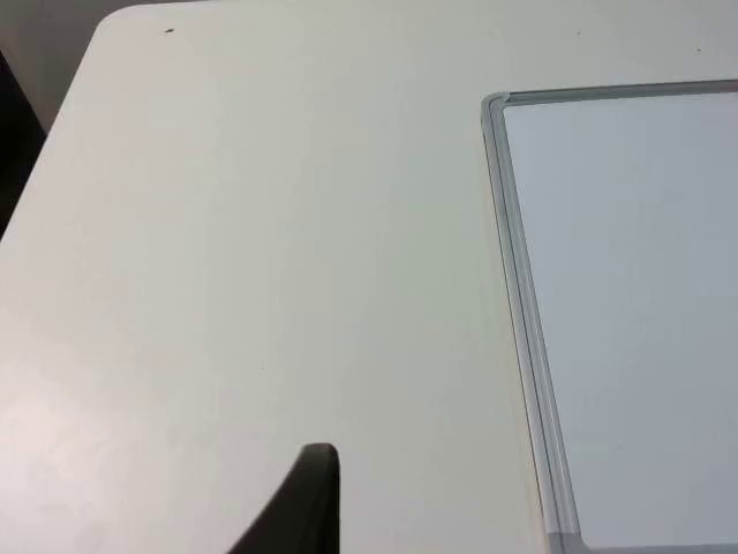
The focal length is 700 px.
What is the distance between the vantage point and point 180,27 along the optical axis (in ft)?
2.358

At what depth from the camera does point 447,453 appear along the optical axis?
1.349 feet

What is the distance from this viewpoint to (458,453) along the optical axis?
41.1 centimetres

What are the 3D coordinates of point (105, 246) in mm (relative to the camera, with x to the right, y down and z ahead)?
(-200, -32, 532)

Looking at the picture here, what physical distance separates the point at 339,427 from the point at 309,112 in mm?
308

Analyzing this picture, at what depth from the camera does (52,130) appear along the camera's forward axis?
2.052 feet

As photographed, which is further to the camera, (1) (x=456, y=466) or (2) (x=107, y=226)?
(2) (x=107, y=226)

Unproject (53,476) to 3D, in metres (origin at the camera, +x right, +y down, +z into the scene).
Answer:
(-0.187, 0.109, 0.418)

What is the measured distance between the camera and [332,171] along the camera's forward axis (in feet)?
1.865

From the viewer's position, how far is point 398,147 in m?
0.582

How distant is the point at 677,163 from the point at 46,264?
0.478 metres

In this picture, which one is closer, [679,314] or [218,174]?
[679,314]

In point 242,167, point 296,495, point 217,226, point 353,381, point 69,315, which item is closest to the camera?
point 296,495

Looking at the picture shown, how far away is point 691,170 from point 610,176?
0.195 ft

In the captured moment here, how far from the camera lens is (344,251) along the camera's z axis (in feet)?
1.687

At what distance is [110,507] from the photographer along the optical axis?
0.403 m

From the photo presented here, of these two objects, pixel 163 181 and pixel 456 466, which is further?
pixel 163 181

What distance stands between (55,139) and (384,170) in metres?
0.291

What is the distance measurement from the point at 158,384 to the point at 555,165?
334 millimetres

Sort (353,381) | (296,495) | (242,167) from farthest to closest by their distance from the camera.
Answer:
(242,167) → (353,381) → (296,495)

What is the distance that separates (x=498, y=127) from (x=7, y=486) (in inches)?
17.14

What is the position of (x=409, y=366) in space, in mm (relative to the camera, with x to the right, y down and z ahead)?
(23, 49, 449)

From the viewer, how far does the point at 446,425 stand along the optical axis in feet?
1.385
